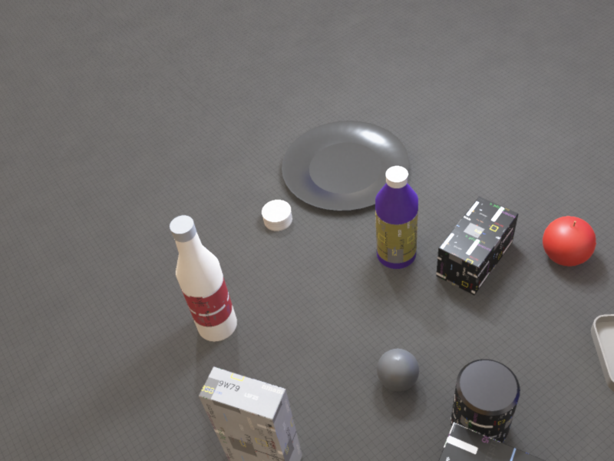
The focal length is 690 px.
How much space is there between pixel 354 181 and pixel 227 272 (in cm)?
27.7

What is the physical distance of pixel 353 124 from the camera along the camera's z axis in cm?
128.0

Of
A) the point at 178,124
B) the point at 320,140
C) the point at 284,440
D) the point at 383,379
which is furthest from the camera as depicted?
the point at 178,124

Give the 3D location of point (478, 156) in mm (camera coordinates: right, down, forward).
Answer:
(303, -131, 1215)

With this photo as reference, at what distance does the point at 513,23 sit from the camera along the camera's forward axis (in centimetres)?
145.9

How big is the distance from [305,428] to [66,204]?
2.021ft

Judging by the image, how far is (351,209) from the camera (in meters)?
1.143

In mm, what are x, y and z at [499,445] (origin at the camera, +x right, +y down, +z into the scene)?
(227, 253, 812)

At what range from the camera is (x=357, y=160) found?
1.231 m

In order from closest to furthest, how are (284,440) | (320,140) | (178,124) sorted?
(284,440)
(320,140)
(178,124)

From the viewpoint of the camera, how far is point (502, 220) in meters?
1.026

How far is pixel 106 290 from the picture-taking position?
1101 mm

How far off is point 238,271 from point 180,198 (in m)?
0.204

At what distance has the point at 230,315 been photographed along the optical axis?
1.002 meters

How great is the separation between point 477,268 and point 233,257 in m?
0.388

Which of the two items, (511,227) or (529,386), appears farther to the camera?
(511,227)

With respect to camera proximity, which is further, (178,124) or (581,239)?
(178,124)

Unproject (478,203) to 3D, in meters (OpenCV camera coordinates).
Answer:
(0.262, -0.042, 1.053)

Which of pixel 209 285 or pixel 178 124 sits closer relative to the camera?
pixel 209 285

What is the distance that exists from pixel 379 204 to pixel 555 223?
269 millimetres

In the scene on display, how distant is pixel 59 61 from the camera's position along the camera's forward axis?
5.016 feet

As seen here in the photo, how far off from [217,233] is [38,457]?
43.3 cm

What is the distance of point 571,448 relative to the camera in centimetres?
86.8
